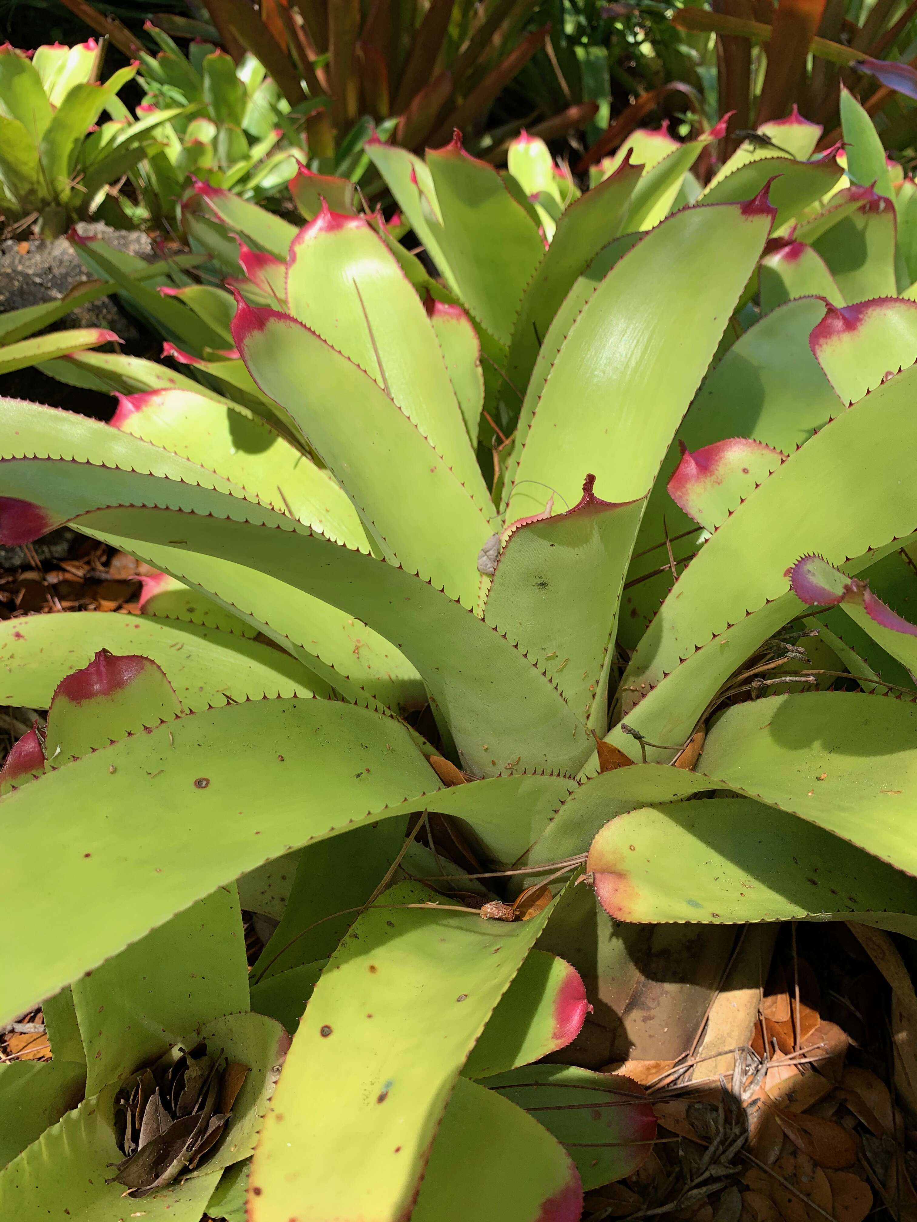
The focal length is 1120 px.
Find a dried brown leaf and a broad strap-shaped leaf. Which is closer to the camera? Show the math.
Dried brown leaf: pixel (821, 1139), depth ~ 67.0 cm
Broad strap-shaped leaf: pixel (718, 412), depth ~ 73.8 cm
Compare the depths: 67.0 < 73.8
Answer: dried brown leaf
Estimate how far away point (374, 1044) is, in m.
0.52
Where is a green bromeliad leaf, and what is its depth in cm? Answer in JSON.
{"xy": [629, 367], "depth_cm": 64.7}
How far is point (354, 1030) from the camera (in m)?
0.52
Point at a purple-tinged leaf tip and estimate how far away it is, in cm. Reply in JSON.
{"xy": [719, 475], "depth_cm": 64.8}
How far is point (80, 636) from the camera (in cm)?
70.2
